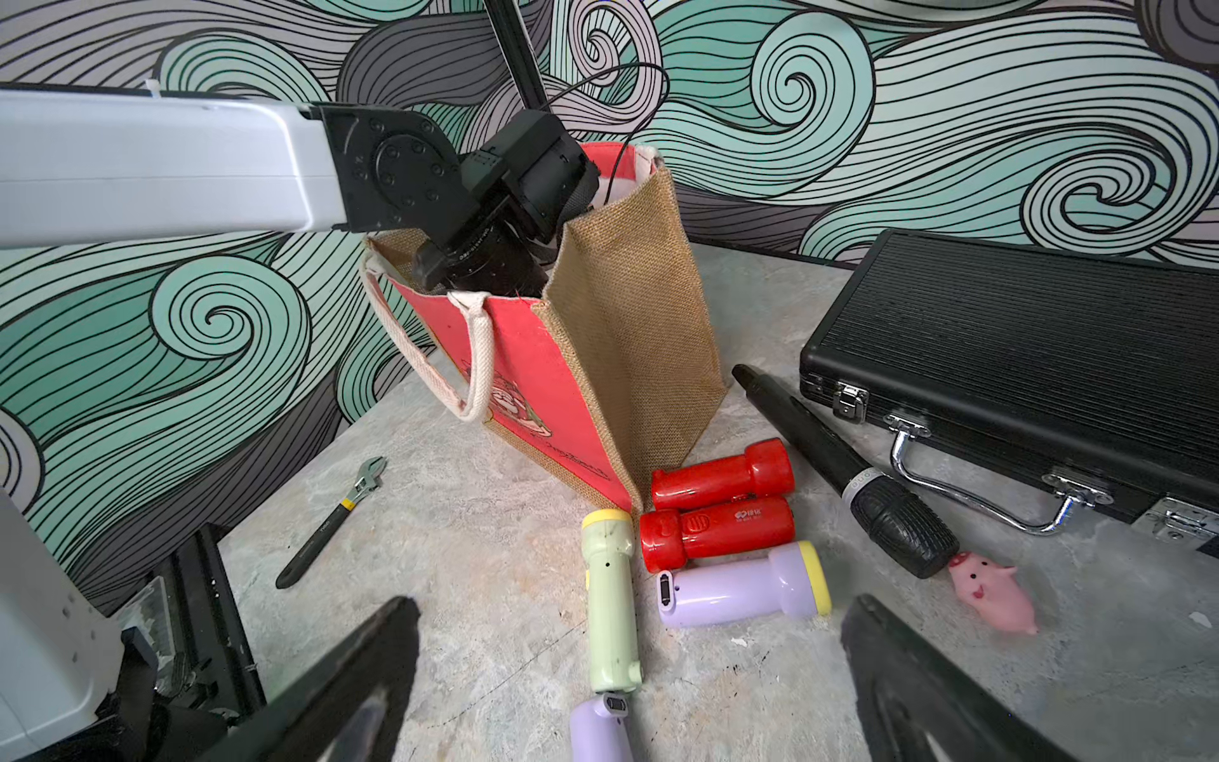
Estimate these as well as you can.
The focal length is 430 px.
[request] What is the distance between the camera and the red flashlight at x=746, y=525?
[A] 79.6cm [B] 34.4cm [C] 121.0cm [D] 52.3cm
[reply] [B]
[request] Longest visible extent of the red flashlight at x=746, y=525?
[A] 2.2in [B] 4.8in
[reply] [B]
